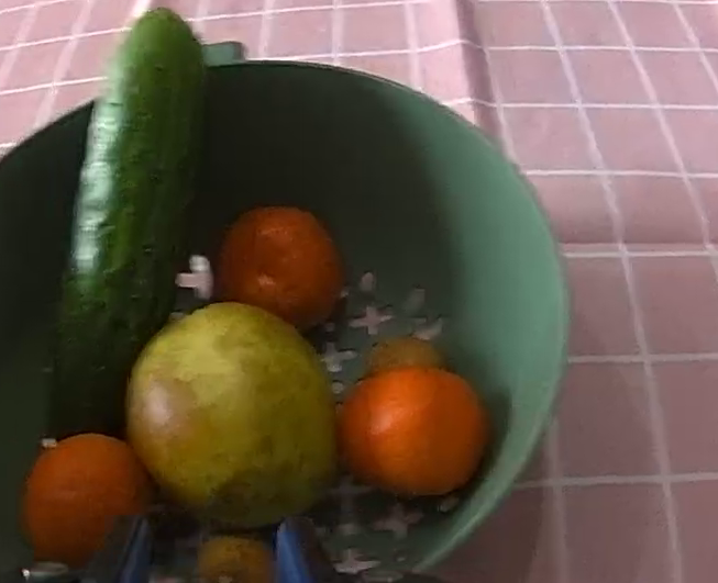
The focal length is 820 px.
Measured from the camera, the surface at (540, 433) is 179 mm away.
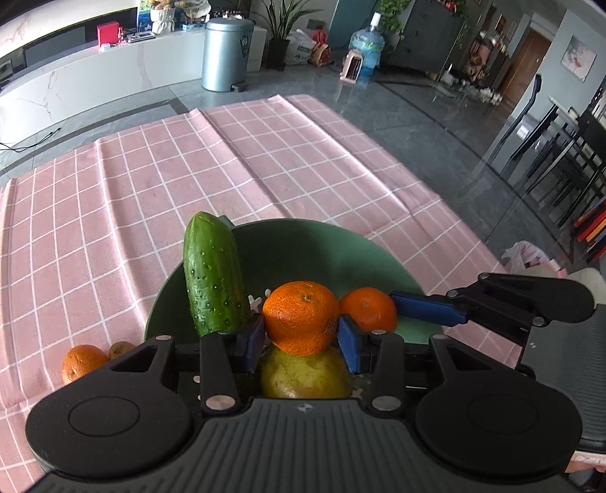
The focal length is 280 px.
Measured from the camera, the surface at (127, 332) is 201 mm away.
